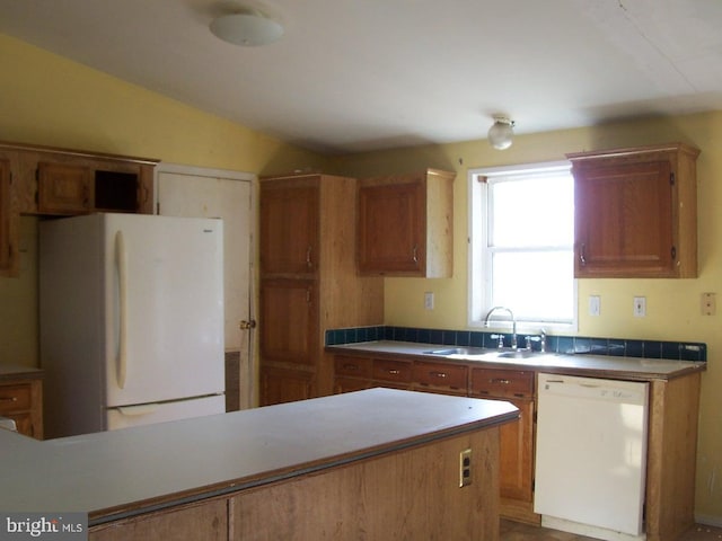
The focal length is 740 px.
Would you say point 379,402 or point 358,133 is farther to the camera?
point 358,133

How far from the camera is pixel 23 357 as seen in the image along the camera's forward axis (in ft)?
13.3

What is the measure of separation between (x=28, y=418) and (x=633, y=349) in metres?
3.19

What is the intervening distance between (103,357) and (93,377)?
139 millimetres

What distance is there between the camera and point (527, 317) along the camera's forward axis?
184 inches

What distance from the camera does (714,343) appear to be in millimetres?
3863

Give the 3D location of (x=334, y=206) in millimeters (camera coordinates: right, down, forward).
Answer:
(-176, -422, 4875)

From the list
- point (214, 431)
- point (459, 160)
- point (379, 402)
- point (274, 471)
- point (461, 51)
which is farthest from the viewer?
point (459, 160)

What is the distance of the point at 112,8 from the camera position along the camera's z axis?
3432 millimetres

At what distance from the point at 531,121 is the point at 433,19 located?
1339 mm

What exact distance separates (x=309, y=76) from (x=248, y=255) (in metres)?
1.48

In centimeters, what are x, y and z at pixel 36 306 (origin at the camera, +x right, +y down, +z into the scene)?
(-181, 20, 410)

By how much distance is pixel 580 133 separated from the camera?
4344 mm

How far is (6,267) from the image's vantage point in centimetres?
378

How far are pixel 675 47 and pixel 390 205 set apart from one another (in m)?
2.14

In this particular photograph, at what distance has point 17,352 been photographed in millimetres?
4023

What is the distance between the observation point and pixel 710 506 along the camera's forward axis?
3.87m

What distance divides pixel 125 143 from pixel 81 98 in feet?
1.15

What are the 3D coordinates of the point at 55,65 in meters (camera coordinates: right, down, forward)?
(-1.70, -1.14, 4.11)

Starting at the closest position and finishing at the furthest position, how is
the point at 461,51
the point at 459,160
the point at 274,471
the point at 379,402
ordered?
the point at 274,471 < the point at 379,402 < the point at 461,51 < the point at 459,160

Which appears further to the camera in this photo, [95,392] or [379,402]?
[95,392]

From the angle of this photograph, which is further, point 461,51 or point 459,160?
point 459,160

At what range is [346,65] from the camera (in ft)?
12.6
